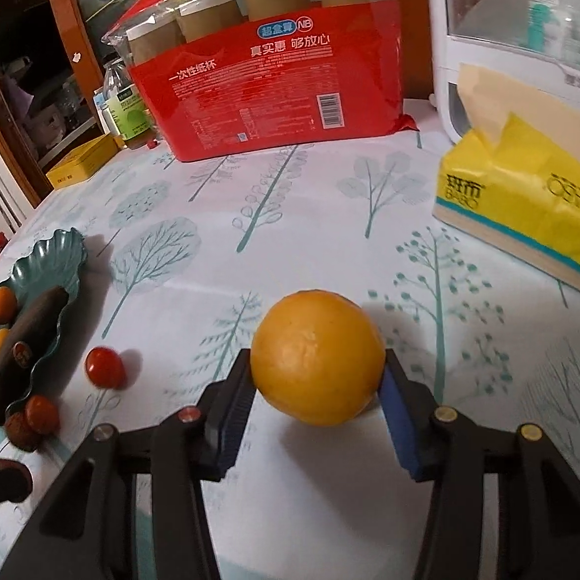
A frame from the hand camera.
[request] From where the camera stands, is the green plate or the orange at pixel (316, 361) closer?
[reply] the orange
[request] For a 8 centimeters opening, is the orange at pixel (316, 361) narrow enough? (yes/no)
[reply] yes
